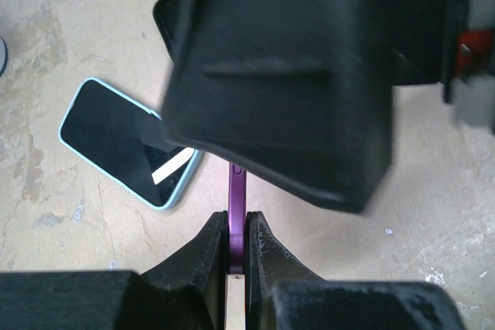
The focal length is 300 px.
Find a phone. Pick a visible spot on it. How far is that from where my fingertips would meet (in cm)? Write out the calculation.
Where the fingertips would meet: pixel (240, 217), depth: about 14.8 cm
Phone: pixel (111, 128), depth: about 28.1 cm
Forward = object depth - fingertip depth = 28.1 - 14.8 = 13.3 cm
Right of the fingertips: about -13.1 cm
Down from the fingertips: about -6.2 cm
Total distance = sqrt(forward^2 + right^2 + down^2) = sqrt(13.3^2 + (-13.1)^2 + (-6.2)^2) = 19.7 cm
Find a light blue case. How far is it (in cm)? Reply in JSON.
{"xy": [175, 196], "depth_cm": 26.0}
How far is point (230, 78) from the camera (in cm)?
7.1
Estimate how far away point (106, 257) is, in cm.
28.8
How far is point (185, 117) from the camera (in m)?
0.088
